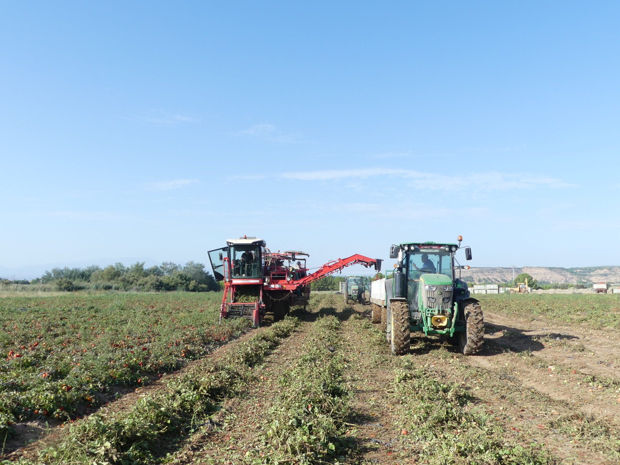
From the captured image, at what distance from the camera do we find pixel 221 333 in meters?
15.1

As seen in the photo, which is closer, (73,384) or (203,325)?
(73,384)

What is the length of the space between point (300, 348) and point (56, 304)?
22.0m

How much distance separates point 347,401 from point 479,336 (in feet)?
17.6

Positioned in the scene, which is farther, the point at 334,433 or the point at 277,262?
the point at 277,262

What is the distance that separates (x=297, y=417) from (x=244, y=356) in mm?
5209

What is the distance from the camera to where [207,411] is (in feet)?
22.6

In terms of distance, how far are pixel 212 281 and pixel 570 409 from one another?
63332 millimetres

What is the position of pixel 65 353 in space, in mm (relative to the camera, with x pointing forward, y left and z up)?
(10810, 6179, -3086)

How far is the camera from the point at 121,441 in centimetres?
519

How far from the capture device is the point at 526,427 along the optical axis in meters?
5.85

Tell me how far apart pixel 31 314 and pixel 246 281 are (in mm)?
10576

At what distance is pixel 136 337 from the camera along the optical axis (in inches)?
538

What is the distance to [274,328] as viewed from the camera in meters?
16.7

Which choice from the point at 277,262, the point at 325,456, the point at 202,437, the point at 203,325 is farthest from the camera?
the point at 277,262

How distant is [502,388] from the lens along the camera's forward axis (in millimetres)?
7833

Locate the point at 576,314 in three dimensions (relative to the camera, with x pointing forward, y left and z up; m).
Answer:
(21.36, -13.66, -4.23)

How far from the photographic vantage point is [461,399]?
7.04m

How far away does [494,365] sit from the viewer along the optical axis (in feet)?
33.2

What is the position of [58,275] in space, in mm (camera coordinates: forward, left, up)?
(65645, 38310, -6636)

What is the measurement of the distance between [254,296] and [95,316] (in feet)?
24.8

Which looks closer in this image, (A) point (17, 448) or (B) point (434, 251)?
(A) point (17, 448)

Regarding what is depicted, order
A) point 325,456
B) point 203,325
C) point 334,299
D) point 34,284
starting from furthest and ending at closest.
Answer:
point 34,284
point 334,299
point 203,325
point 325,456
